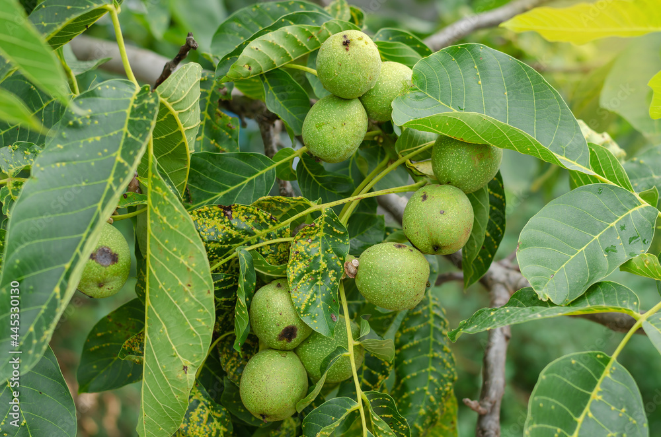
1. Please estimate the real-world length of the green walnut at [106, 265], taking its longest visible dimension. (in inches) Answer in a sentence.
The estimated length of the green walnut at [106, 265] is 1.8 inches.
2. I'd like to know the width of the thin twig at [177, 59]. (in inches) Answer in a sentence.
The thin twig at [177, 59] measures 0.2 inches across.
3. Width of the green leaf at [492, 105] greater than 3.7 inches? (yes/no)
no
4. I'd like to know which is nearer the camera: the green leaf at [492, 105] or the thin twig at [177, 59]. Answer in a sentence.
Of the green leaf at [492, 105] and the thin twig at [177, 59], the one in front from the camera's view is the green leaf.
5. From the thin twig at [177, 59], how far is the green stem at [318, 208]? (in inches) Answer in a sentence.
In the real scene, the thin twig at [177, 59] and the green stem at [318, 208] are separated by 6.6 inches, point to point.
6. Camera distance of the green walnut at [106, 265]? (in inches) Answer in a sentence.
The distance from the camera to the green walnut at [106, 265] is 14.1 inches.
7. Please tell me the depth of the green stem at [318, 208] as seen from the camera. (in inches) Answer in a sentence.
The distance between the camera and the green stem at [318, 208] comes out to 14.9 inches.
